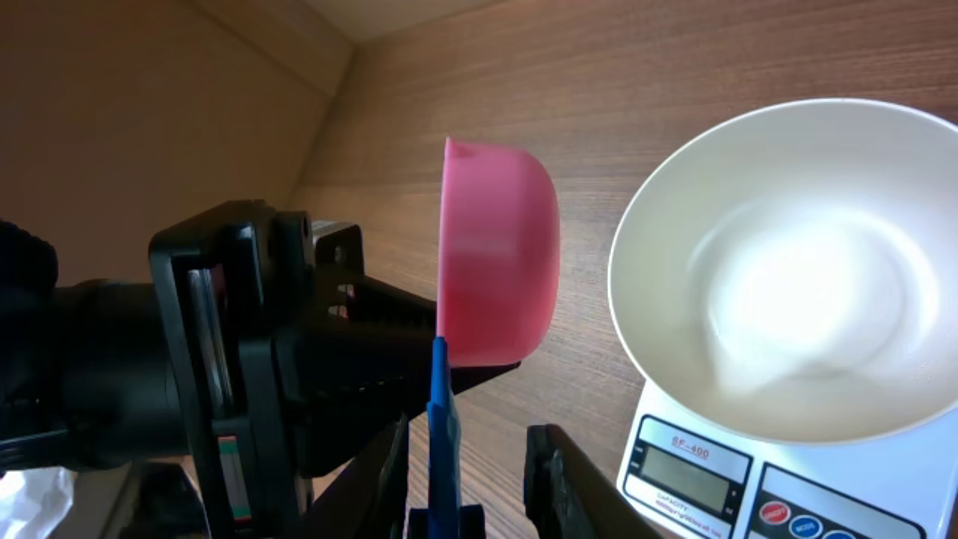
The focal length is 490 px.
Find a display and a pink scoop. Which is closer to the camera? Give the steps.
Display: pixel (699, 485), depth ≈ 29.1 cm
Pink scoop: pixel (500, 207), depth ≈ 12.6 cm
Compare the depths: 12.6 < 29.1
Closer: pink scoop
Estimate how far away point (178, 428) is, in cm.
13.9
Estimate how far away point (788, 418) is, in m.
0.238
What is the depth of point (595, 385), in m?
0.377
